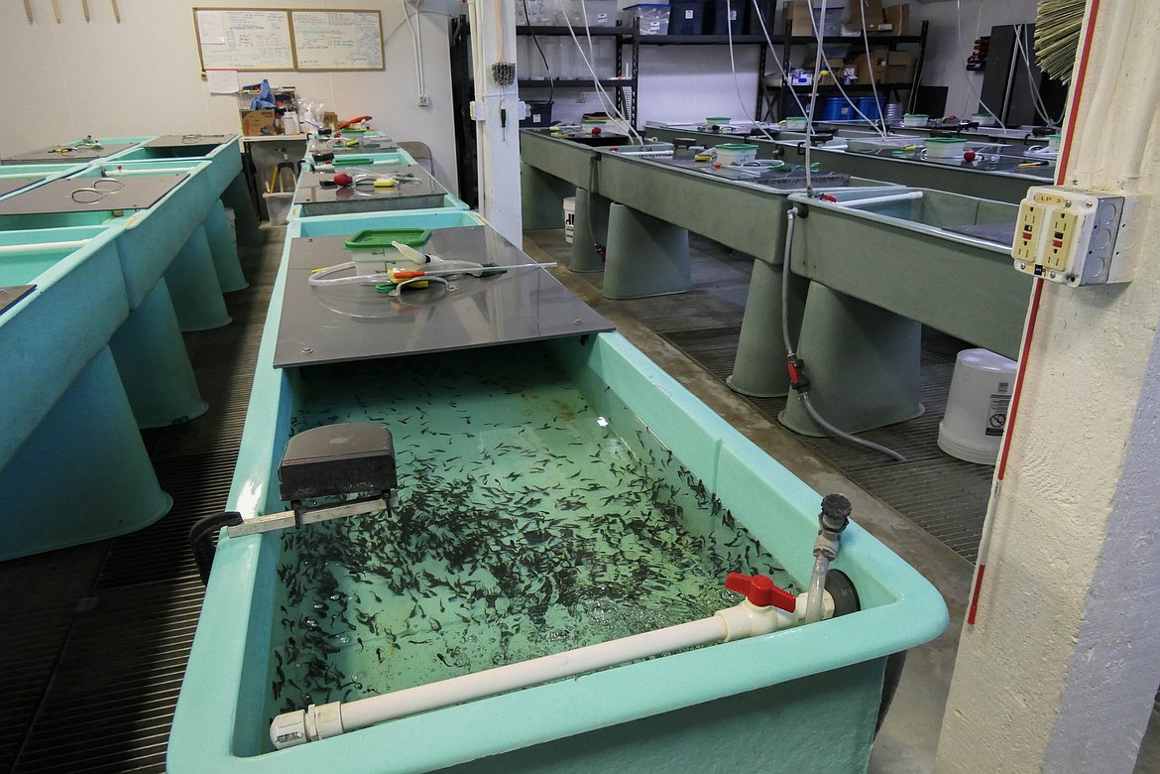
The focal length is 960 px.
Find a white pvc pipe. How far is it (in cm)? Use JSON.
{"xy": [530, 671], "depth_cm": 117.7}
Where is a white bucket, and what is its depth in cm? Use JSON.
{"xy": [977, 406], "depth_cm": 284.8}
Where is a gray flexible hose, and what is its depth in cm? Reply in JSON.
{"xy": [793, 350], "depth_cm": 313.0}
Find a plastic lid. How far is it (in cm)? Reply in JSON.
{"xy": [388, 238], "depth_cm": 225.8}
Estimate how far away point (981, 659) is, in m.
1.68
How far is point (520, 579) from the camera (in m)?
1.57
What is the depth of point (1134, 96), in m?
1.41
